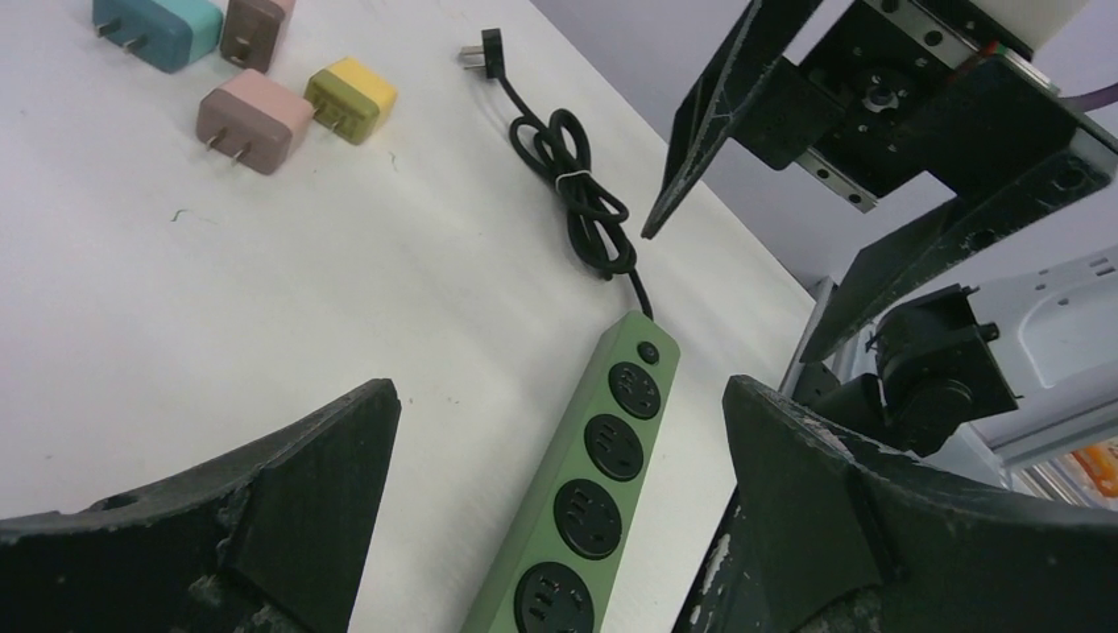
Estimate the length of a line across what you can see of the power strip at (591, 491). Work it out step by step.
Physical size ≈ 5.1 cm
Endpoints: (540, 467), (635, 512)
Apparent size = sqrt((635 - 540)^2 + (512 - 467)^2) = 105 px
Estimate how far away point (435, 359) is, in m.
0.297
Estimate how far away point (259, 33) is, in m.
0.324
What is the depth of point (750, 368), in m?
0.473
